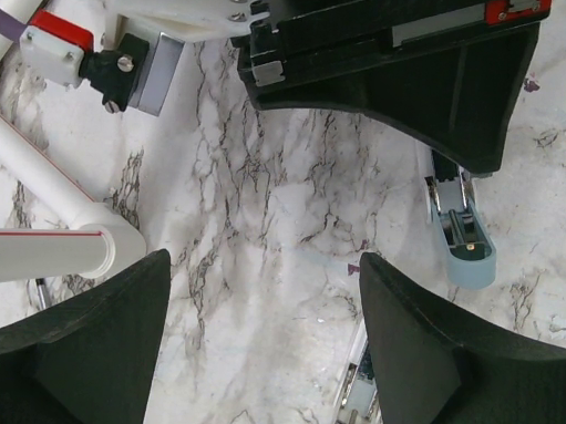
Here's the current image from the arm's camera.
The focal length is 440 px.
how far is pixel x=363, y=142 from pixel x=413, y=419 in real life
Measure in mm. 208 mm.
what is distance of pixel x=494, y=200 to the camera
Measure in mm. 257 mm.
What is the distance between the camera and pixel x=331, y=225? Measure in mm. 279 mm.
